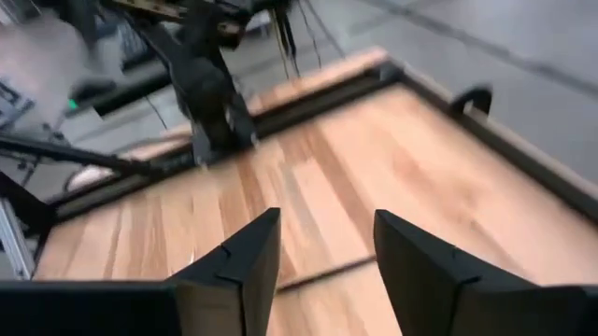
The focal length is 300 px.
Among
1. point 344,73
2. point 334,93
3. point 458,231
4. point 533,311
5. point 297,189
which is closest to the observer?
point 533,311

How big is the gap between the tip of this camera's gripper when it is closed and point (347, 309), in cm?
26.3

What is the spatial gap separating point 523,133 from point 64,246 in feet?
6.158

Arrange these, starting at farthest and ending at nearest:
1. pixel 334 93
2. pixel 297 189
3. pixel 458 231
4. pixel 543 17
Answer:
pixel 543 17
pixel 334 93
pixel 297 189
pixel 458 231

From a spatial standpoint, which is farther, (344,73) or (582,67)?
(582,67)

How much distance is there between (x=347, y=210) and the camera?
0.423 meters

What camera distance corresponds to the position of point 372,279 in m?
0.347

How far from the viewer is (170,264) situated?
17.11 inches

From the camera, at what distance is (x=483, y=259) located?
0.331m

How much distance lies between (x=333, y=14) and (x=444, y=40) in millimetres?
1393

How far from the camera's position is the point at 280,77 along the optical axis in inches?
98.64

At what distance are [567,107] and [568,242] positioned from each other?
1734 millimetres

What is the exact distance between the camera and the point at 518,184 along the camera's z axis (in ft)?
1.258

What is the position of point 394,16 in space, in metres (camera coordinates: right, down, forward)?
(0.917, -1.466, 2.887)

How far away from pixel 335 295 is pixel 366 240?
7.9 centimetres

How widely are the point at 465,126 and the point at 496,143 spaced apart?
0.056 m

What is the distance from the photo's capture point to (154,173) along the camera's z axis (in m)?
0.557

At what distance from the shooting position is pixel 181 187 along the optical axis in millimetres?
551

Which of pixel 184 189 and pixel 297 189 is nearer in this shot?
pixel 297 189

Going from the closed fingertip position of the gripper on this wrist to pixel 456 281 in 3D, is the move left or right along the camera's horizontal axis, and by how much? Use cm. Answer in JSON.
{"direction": "right", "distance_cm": 2.0}

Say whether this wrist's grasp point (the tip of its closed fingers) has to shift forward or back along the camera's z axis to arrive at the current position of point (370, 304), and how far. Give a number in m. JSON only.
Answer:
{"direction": "forward", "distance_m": 0.219}

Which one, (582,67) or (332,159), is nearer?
(332,159)

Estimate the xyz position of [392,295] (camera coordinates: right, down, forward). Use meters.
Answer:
(0.027, 0.037, 0.088)

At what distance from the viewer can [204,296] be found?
4.4cm

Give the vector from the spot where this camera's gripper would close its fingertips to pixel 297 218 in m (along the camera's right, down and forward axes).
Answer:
(-0.013, 0.053, 0.326)

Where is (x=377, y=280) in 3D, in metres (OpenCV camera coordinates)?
(0.090, 0.127, 0.344)

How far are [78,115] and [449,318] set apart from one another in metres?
0.936
